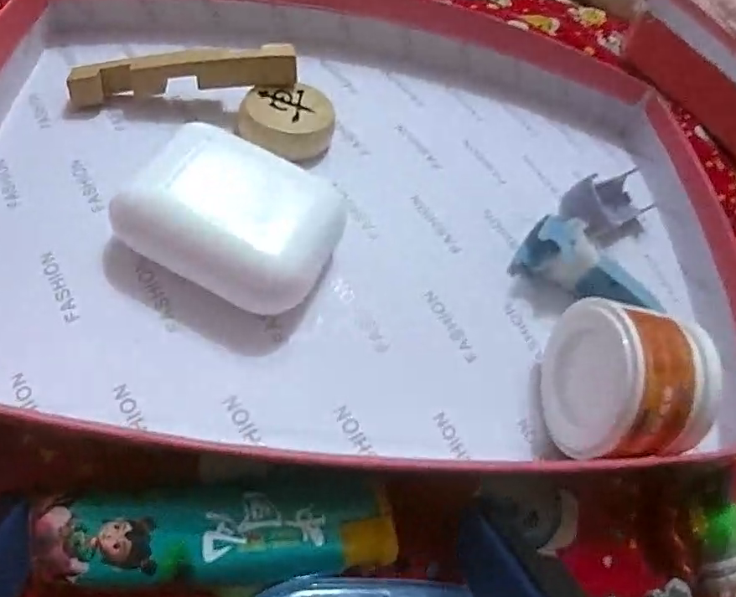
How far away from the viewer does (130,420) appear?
106mm

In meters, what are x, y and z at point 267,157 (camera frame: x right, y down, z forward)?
(-0.025, -0.037, 0.130)

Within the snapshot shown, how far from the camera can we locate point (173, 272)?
127 mm

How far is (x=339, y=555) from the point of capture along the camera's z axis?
3.90 inches

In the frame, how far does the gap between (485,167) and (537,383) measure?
8.3 centimetres

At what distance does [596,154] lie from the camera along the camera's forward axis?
219 millimetres

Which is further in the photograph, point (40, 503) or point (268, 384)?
point (268, 384)

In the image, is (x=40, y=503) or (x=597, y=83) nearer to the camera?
(x=40, y=503)

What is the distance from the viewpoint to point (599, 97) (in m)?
0.222

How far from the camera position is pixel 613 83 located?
216 mm

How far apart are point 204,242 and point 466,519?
87 millimetres

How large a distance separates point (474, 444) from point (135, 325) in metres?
0.092

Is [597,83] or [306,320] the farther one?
[597,83]

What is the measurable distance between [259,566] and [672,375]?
0.350 feet

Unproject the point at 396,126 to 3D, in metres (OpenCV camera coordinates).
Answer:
(0.012, -0.063, 0.182)

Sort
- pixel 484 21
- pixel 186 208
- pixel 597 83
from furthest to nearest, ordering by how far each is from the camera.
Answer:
pixel 597 83 → pixel 484 21 → pixel 186 208

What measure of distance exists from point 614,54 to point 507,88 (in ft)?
0.817

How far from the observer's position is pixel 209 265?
4.53 inches

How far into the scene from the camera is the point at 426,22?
19.3 centimetres

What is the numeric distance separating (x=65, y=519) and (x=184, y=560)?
0.087 feet

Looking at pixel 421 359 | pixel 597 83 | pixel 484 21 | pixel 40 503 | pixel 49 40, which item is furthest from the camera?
pixel 597 83

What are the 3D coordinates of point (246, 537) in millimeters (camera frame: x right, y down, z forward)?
(-23, 49, 95)

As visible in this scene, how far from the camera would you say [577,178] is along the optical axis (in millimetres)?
202
